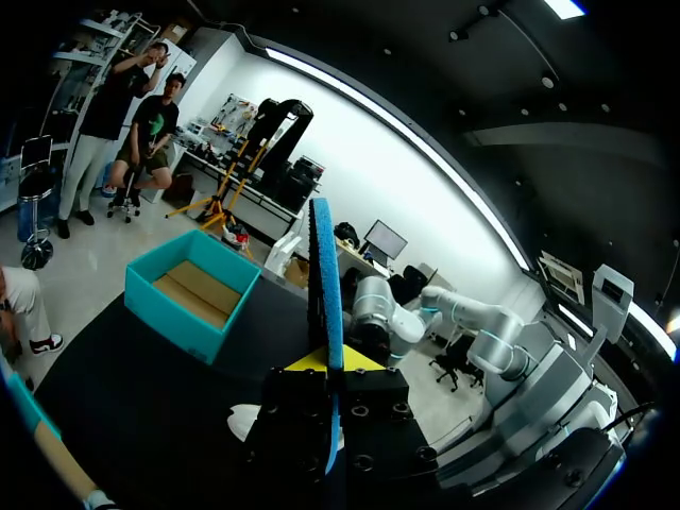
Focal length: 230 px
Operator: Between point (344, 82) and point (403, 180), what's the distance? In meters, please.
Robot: 1.66 m
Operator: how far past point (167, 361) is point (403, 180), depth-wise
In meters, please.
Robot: 2.74 m
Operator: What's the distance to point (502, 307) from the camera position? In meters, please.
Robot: 0.50 m
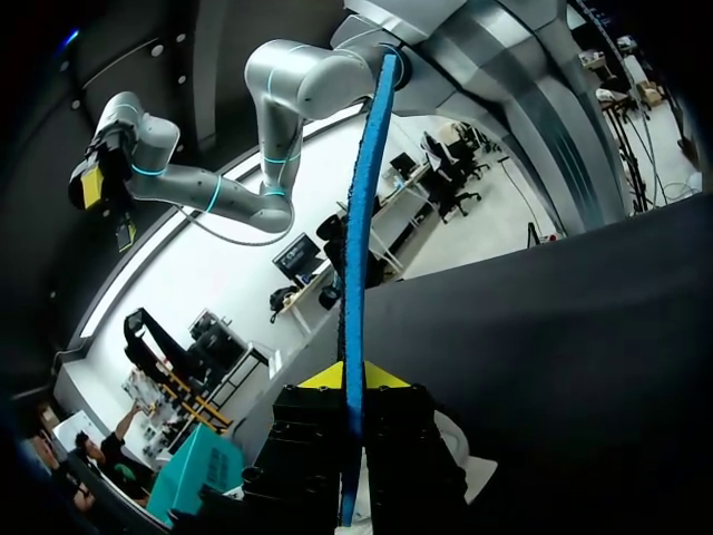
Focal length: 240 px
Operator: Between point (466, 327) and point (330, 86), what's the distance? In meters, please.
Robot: 0.39 m
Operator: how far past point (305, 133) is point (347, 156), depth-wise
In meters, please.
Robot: 0.59 m
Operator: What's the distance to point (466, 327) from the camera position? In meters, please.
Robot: 0.31 m
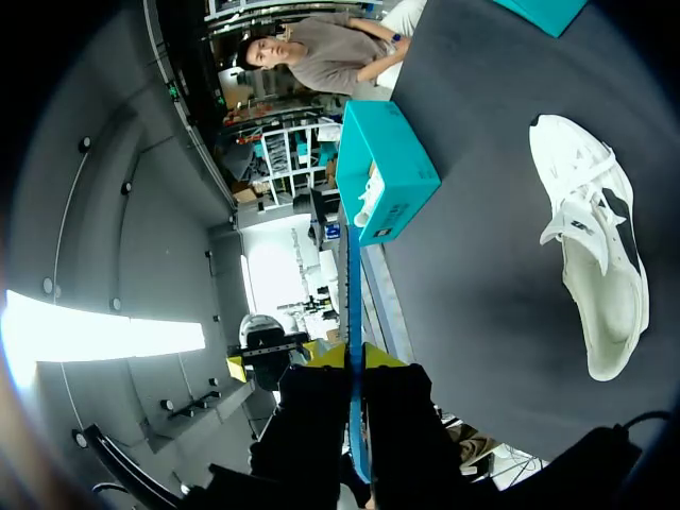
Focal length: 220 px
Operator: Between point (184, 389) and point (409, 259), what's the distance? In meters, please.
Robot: 3.69 m
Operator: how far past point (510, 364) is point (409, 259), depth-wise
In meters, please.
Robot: 0.37 m
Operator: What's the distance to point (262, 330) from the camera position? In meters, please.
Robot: 0.33 m
